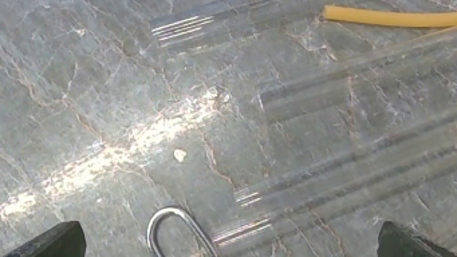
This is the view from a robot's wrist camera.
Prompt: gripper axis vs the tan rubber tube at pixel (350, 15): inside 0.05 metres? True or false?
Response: false

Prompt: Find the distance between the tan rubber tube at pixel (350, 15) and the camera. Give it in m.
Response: It's about 0.294 metres away.

